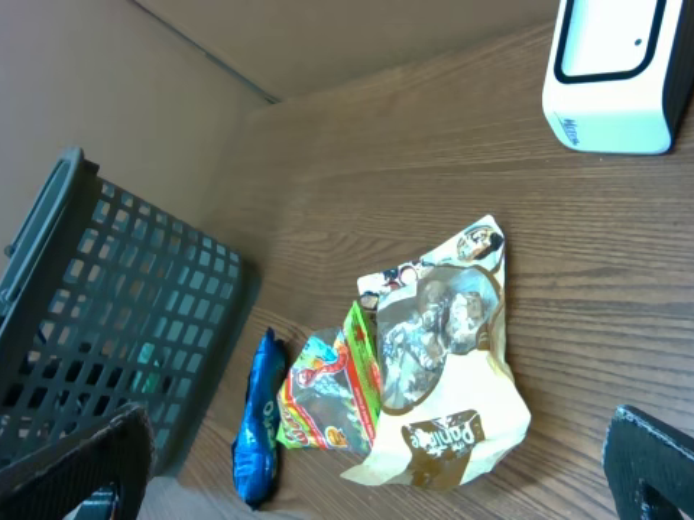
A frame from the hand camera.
1. fingertips—the white barcode scanner distance?
0.332 metres
